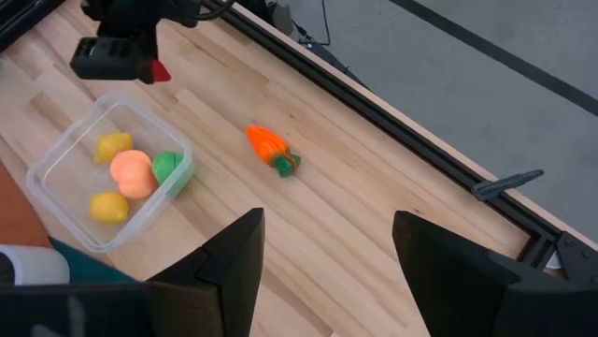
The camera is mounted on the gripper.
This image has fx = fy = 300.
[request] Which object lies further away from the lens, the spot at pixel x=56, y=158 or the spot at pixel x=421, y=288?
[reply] the spot at pixel x=56, y=158
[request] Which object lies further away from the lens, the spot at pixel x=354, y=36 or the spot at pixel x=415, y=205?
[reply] the spot at pixel x=354, y=36
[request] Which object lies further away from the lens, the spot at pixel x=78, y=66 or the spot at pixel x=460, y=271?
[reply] the spot at pixel x=78, y=66
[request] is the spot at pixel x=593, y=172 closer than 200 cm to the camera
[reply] yes
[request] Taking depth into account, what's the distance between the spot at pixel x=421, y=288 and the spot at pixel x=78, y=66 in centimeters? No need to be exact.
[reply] 32 cm
